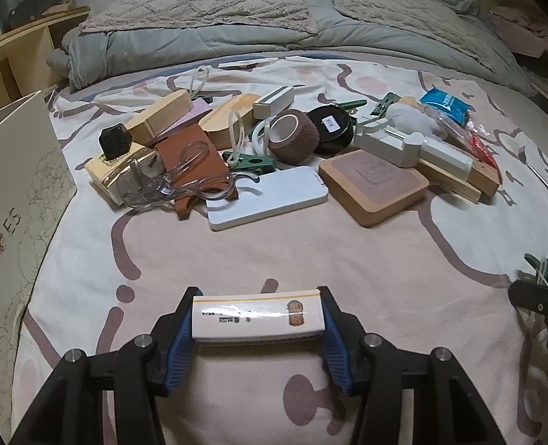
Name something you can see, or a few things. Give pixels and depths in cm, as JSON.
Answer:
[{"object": "small white box", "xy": [258, 317], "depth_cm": 9.4}, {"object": "white flat case", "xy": [268, 201], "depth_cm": 16.7}, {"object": "wooden coaster", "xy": [373, 186], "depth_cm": 16.5}]

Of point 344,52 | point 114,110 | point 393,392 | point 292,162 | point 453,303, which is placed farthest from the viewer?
point 344,52

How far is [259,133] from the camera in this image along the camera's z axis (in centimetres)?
22.2

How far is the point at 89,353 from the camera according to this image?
0.318 ft

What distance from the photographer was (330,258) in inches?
5.57

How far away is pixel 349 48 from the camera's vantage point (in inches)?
22.92

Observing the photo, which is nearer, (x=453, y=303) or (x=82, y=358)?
(x=82, y=358)

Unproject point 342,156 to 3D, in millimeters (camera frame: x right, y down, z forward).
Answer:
(56, -53, 190)

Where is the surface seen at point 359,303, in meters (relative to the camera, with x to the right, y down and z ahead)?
(0.045, 0.042, 0.121)

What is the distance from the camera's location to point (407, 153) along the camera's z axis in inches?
6.74

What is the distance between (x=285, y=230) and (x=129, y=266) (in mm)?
103

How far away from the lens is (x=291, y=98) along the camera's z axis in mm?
265

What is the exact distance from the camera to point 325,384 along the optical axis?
9.4 centimetres

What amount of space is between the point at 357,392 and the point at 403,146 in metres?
0.173

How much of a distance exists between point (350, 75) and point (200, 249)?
0.346 meters

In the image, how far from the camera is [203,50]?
1.687 feet

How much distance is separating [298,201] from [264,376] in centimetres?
10.9

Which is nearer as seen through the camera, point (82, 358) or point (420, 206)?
point (82, 358)
